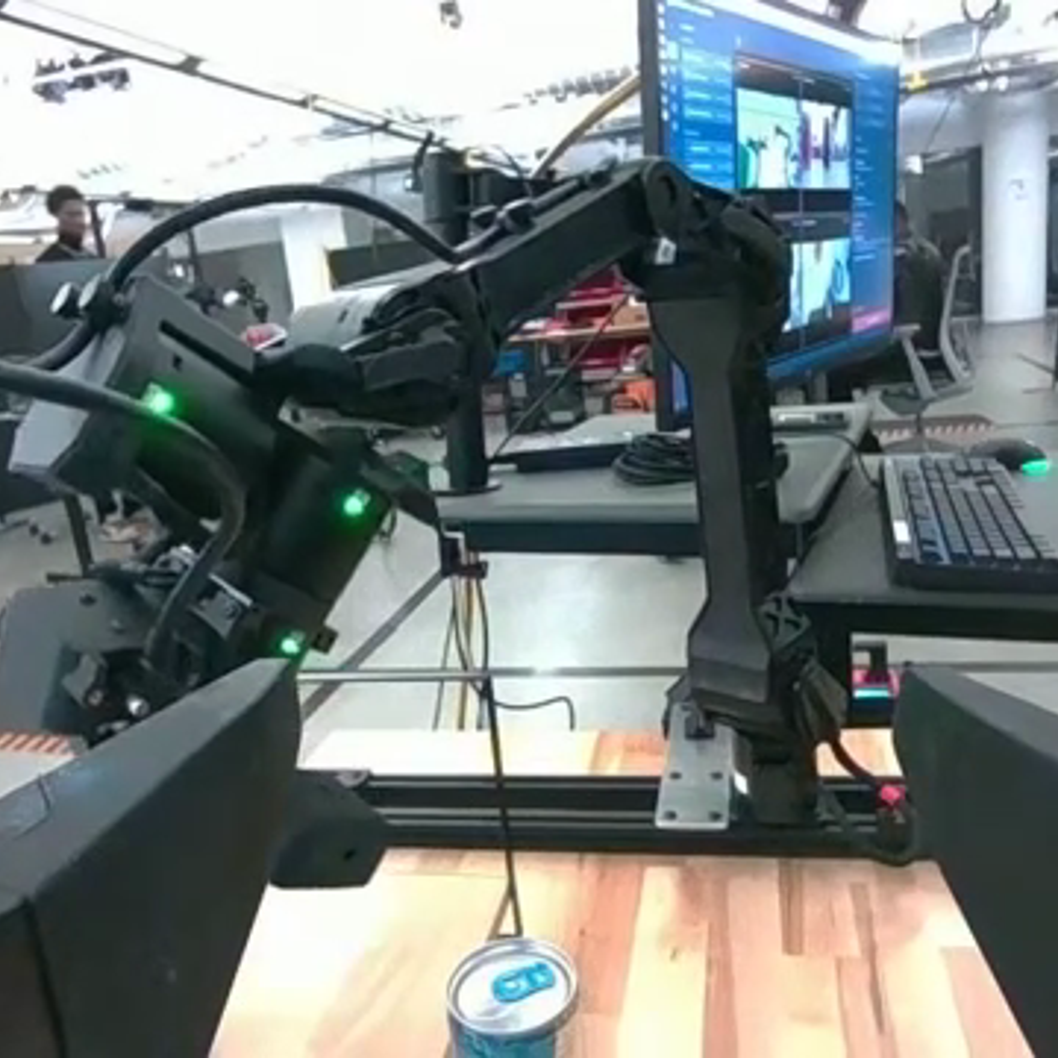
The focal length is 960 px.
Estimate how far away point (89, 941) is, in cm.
6.4
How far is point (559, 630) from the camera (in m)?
3.26
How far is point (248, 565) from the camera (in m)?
0.34
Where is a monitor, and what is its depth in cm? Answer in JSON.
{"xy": [771, 83], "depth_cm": 101.9}
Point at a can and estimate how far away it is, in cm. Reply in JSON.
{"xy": [515, 980], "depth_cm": 37.2}
